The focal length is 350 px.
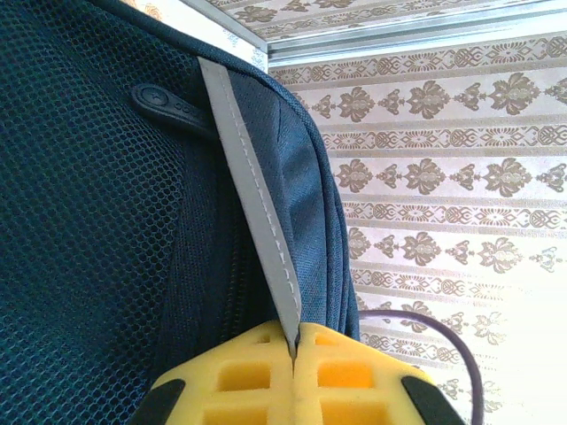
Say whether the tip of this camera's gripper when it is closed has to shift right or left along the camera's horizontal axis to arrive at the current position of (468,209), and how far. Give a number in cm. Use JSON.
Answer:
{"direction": "right", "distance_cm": 33.5}

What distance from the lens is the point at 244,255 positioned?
0.102m

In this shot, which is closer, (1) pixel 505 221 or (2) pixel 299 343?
(2) pixel 299 343

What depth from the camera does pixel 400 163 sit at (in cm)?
67.3

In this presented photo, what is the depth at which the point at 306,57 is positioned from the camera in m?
0.708

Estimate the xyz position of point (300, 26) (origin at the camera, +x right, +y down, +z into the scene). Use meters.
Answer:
(0.026, -0.340, 0.623)

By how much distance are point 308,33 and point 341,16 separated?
0.090 metres

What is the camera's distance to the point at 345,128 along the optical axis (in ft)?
2.312

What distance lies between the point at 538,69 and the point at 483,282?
0.379 metres

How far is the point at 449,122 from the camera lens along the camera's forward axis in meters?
0.629

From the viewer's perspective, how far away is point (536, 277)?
0.609 meters

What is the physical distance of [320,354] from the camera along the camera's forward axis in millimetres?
72

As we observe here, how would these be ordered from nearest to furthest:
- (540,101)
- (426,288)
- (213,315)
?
(213,315) < (540,101) < (426,288)

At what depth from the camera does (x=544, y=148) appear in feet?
1.895

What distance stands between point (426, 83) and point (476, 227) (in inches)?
11.14

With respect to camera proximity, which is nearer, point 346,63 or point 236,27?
point 236,27

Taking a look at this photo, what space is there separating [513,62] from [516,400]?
24.36 inches

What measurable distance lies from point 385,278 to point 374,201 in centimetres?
16.2

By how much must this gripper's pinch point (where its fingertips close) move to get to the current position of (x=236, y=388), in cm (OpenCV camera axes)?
(-1.2, 0.2, -2.2)

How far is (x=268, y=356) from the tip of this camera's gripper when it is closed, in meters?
0.024

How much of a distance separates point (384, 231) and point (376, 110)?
24.2cm

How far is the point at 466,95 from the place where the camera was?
612 millimetres

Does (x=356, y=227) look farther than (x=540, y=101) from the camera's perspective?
Yes

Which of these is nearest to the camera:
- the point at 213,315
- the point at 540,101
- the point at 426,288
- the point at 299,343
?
the point at 299,343

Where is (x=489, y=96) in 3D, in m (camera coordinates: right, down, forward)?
(0.355, -0.203, 0.598)

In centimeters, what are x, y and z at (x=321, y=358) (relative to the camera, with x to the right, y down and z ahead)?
(0.7, 3.0, 7.0)

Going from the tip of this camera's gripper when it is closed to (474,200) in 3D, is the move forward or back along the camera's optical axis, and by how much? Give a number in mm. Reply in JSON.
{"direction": "forward", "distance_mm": 537}
